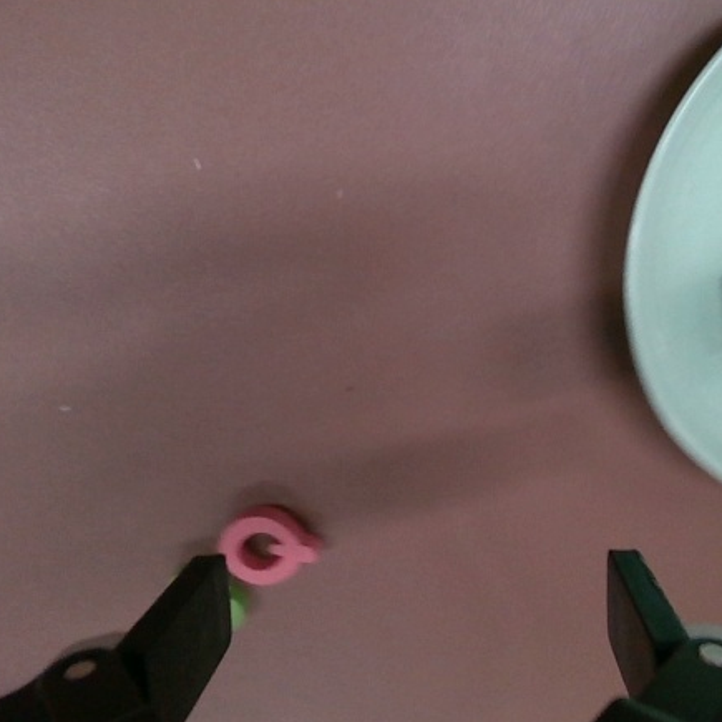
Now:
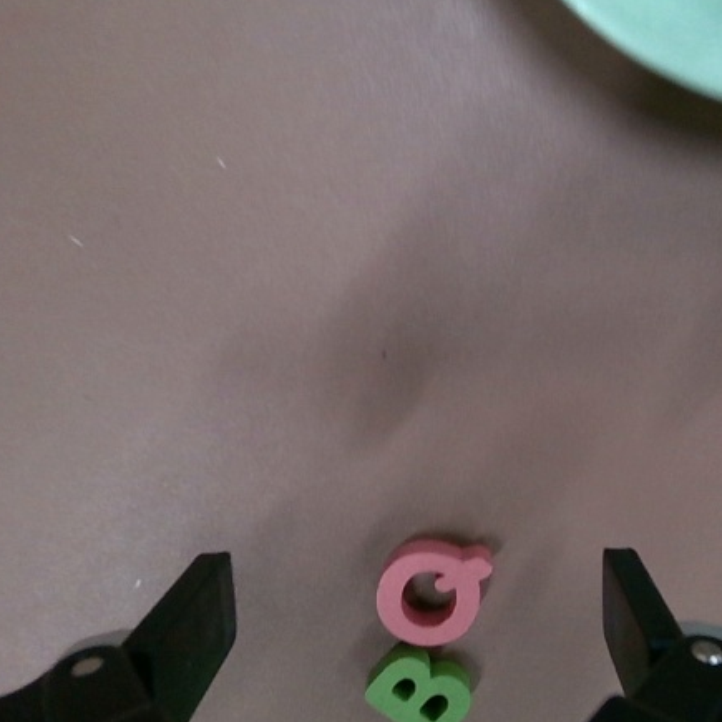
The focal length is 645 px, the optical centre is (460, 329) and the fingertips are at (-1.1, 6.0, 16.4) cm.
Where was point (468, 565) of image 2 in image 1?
[302, 548]
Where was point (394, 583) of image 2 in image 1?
[245, 528]
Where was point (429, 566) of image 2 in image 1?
[275, 533]
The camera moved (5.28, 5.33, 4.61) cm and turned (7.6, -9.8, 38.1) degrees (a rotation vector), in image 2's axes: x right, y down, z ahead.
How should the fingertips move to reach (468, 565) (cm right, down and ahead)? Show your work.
Match in image 1: (302, 548)
Lens distortion: small
Corrected for the turn = (302, 548) rotated by (-7.6, 9.8, -38.1) degrees = (606, 660)
Parallax in x = 606 - 468 = 138 px
Pixels from centre = 606 - 460 = 146 px
Depth = (focal length * move right - pixels from centre * move ahead) / parallax = (645 * 5.28 - 146 * 4.61) / 138 = (3405.6 - 673.06) / 138 = 2732.54 / 138 = 19.8 cm
Right of the camera = (x - centre x) * depth / focal length = (468 - 460) * 19.8 / 645 = 0.2 cm
Down from the camera = (y - centre y) * depth / focal length = (565 - 329) * 19.8 / 645 = 7.2 cm
From the fingertips = (right, down, depth) - fingertips = (0.2, 7.2, 19.8) - (-1.1, 6.0, 16.4) = (1.3, 1.2, 3.4) cm
Between the fingers? no
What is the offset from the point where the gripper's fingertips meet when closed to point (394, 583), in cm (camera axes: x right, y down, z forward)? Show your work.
Match in image 1: (245, 528)
Lens distortion: small
Corrected for the turn = (245, 528) rotated by (-7.6, 9.8, -38.1) degrees = (545, 675)
Parallax in x = 545 - 394 = 151 px
Pixels from centre = 545 - 460 = 85 px
Depth = (focal length * move right - pixels from centre * move ahead) / parallax = (645 * 5.28 - 85 * 4.61) / 151 = (3405.6 - 391.85) / 151 = 3013.75 / 151 = 20.0 cm
Right of the camera = (x - centre x) * depth / focal length = (394 - 460) * 20.0 / 645 = -2.0 cm
Down from the camera = (y - centre y) * depth / focal length = (583 - 329) * 20.0 / 645 = 7.9 cm
From the fingertips = (right, down, depth) - fingertips = (-2.0, 7.9, 20.0) - (-1.1, 6.0, 16.4) = (-0.9, 1.9, 3.6) cm
Between the fingers? no
